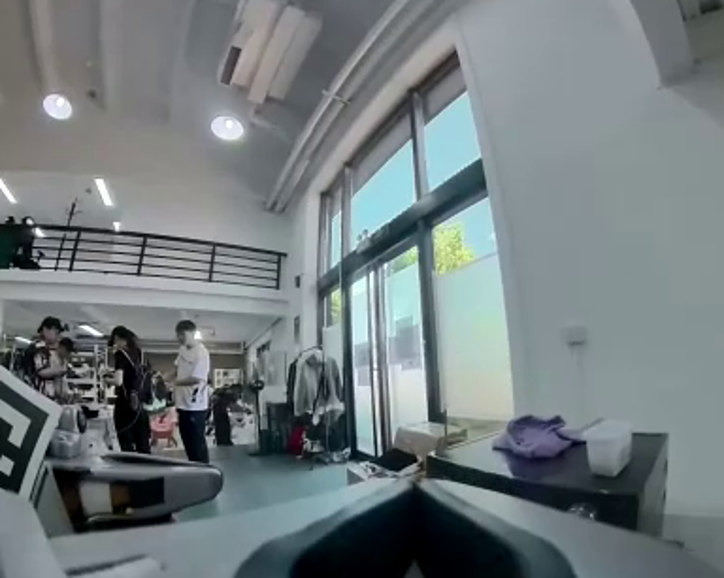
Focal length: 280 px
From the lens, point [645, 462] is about 0.35 metres away.
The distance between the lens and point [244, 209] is 5.57 metres.
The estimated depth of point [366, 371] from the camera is 3.29 metres.
